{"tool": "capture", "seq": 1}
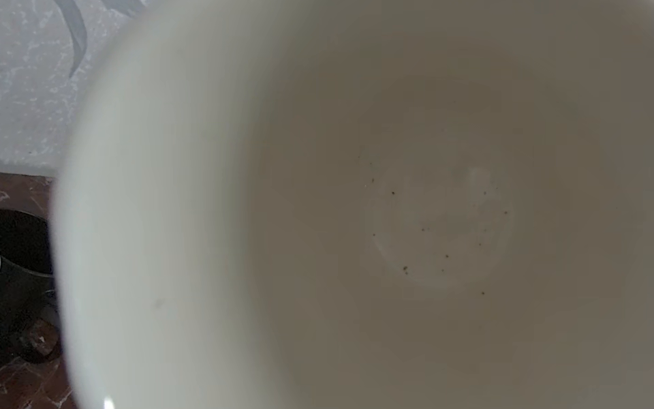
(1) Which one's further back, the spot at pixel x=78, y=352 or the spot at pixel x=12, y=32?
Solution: the spot at pixel x=12, y=32
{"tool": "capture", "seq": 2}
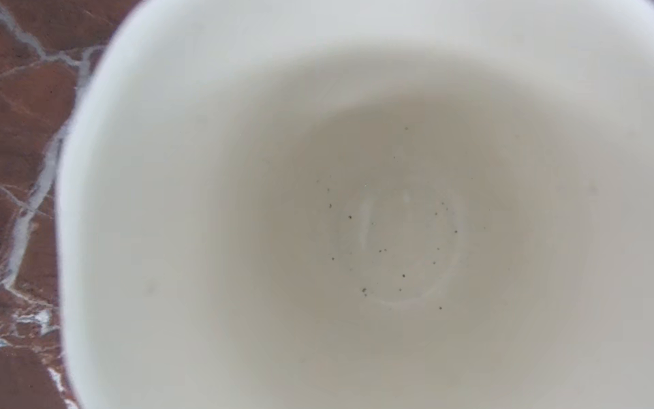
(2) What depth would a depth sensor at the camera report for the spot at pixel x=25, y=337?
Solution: 17.2 centimeters
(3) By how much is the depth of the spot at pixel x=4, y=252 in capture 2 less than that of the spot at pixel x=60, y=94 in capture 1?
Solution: 52.5 centimeters
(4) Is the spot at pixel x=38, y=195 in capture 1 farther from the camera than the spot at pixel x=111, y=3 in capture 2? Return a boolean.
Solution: true
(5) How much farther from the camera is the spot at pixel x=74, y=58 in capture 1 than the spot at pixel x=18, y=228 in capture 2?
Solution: 50.5 centimeters
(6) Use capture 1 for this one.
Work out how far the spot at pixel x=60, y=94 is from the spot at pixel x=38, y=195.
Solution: 13.6 centimeters
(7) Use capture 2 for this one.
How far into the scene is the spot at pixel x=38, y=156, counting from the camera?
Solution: 17.7 centimeters
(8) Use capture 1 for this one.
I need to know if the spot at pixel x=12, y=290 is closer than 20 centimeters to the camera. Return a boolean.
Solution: false
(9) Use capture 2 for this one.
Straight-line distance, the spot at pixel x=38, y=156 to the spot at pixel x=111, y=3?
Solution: 5.6 centimeters
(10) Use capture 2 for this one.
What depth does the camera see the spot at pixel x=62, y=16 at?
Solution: 18.1 centimeters
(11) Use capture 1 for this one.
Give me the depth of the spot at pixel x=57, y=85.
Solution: 68.5 centimeters
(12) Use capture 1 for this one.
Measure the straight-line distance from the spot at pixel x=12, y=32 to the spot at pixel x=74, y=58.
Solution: 8.3 centimeters
